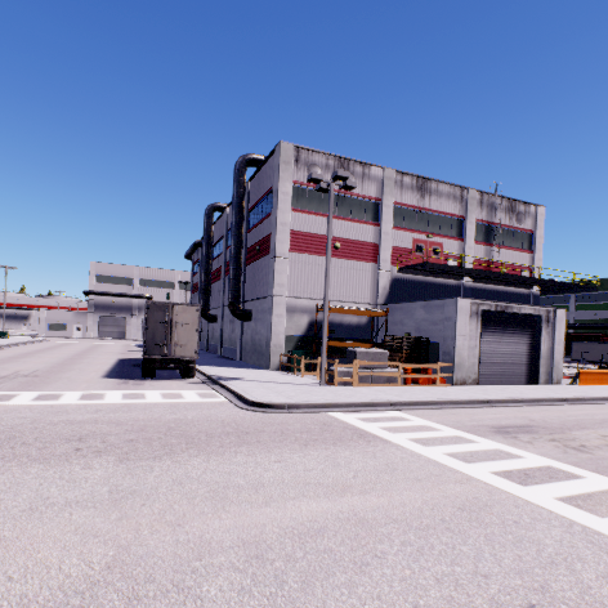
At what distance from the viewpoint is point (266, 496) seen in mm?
6444

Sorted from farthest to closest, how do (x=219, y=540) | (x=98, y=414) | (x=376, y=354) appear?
(x=376, y=354)
(x=98, y=414)
(x=219, y=540)

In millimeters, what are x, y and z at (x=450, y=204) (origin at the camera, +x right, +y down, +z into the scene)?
(11626, -7821, 33406)

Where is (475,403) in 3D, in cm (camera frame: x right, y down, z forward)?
(736, 429, 1725)

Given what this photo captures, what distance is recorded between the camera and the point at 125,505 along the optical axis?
19.3 ft

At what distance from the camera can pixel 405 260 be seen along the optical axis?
30164mm

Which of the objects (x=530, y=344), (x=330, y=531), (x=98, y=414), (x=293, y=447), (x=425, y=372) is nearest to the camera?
(x=330, y=531)

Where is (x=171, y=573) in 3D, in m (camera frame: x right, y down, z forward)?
(-1.42, 2.91, 4.22)

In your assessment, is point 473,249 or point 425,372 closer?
point 425,372

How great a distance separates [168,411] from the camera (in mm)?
12980

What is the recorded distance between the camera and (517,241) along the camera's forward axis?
36.4 meters

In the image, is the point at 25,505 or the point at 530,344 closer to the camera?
the point at 25,505

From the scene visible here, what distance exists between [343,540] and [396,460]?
156 inches

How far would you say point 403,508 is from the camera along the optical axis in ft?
20.4

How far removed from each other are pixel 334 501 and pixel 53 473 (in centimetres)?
495

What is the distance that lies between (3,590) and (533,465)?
9.52 meters

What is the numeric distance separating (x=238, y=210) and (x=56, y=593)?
29842mm

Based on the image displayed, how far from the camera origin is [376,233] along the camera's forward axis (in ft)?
100

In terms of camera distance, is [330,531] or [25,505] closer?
[330,531]

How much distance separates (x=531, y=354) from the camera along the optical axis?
25535 millimetres

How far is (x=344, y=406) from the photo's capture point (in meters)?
14.8

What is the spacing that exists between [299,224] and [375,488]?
2295cm

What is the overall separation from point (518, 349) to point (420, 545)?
23219mm
